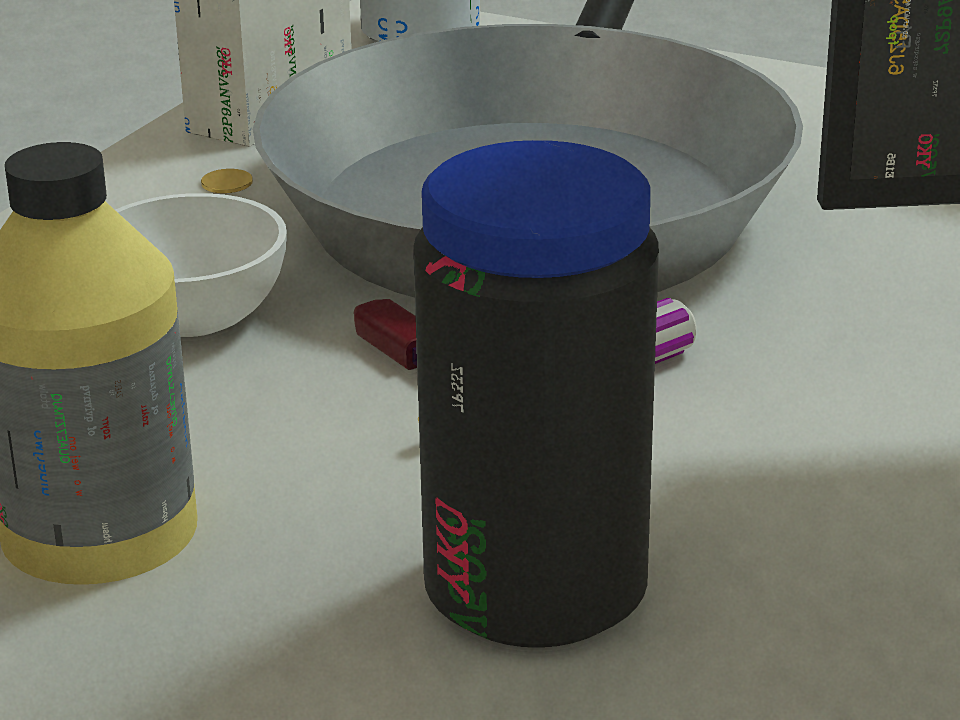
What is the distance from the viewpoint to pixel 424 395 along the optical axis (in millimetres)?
613

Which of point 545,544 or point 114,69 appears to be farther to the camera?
point 114,69

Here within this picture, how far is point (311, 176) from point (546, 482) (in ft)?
1.17

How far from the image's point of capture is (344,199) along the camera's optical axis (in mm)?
920

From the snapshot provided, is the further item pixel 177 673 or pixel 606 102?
pixel 606 102

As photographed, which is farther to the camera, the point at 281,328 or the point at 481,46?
the point at 481,46

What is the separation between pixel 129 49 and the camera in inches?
144.06

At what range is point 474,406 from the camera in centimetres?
59.4

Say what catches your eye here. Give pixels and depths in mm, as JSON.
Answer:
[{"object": "jar", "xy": [536, 389], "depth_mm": 585}, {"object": "coin", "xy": [226, 180], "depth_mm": 945}]

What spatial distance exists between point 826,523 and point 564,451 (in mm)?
140

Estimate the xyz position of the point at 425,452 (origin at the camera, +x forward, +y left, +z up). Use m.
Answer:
(0.623, 0.017, -0.028)

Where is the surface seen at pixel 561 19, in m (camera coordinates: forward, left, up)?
(3.767, -0.151, 0.629)

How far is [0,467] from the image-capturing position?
2.166ft

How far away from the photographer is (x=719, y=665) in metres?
0.63

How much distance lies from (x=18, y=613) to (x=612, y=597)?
192 mm

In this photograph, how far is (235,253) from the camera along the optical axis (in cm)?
84.9

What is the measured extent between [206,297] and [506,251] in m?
0.25

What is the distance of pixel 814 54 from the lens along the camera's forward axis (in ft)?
11.79
